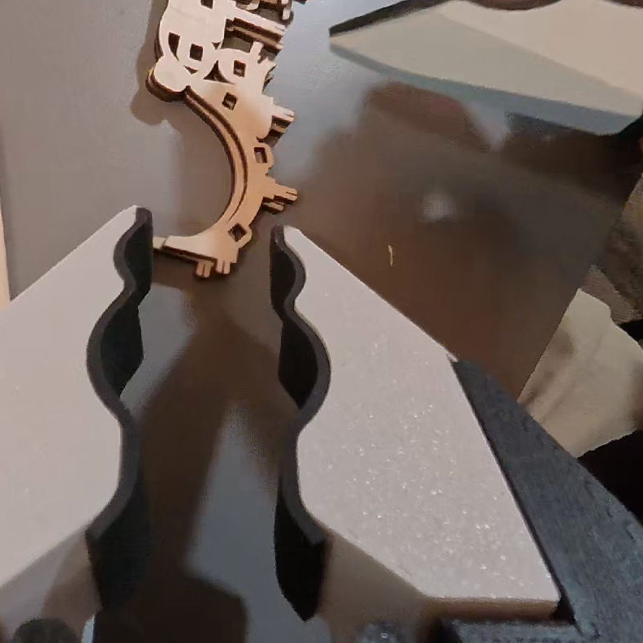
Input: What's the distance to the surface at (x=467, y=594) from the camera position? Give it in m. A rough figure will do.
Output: 0.07m
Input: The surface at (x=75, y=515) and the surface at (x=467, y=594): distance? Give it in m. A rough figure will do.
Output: 0.04m
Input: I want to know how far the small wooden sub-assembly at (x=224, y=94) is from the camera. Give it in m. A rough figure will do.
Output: 0.16m
